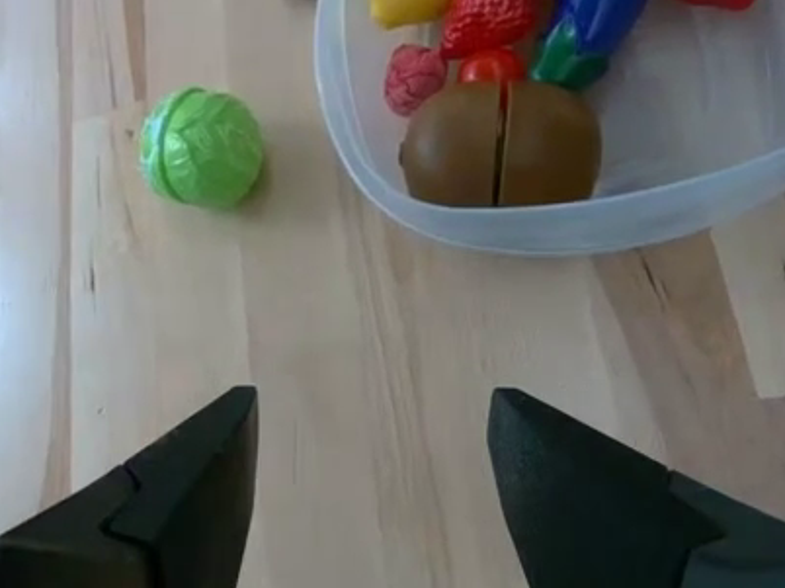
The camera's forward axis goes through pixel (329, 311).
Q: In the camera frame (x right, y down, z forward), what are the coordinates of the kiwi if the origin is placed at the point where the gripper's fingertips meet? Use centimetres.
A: [4.4, -7.2, 9.1]
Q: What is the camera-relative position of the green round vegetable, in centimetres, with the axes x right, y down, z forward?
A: [-4.9, -6.3, 24.6]
